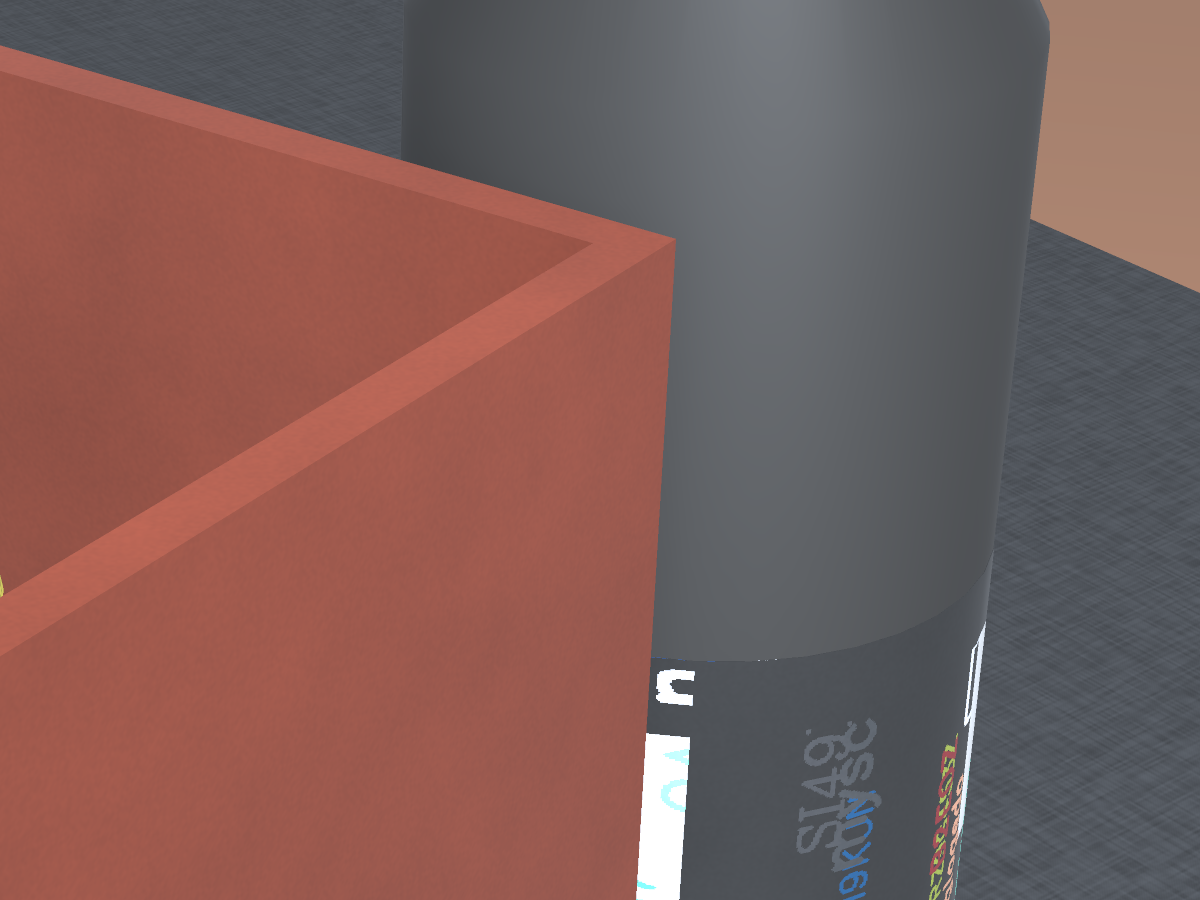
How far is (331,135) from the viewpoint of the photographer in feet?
3.40

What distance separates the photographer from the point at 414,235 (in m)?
0.43

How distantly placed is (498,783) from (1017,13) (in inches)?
4.80

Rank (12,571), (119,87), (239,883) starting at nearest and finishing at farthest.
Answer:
(239,883), (119,87), (12,571)

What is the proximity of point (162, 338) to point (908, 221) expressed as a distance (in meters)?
0.10

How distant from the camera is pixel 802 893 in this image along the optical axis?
0.48 metres

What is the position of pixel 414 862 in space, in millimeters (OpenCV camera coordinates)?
(-22, 50, 406)

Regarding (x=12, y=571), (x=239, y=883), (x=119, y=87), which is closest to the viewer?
(x=239, y=883)

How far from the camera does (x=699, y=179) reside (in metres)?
0.42

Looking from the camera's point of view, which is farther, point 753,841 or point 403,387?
point 753,841

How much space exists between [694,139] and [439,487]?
0.209 feet

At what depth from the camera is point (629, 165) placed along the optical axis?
1.395 feet

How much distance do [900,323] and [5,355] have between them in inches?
5.12

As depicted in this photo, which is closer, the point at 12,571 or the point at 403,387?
the point at 403,387

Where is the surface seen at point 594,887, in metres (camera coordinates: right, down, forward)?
(-0.001, 0.058, 0.451)

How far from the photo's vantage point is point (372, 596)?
38.0 centimetres

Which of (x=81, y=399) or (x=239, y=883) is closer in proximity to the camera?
(x=239, y=883)

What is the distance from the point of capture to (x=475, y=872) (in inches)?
16.54

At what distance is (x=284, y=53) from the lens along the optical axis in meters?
1.10

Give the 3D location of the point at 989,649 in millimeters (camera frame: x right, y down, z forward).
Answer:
(89, 46, 773)

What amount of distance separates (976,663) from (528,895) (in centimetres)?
8.9

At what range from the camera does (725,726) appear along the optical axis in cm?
46.0

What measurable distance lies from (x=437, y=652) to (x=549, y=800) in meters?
0.04
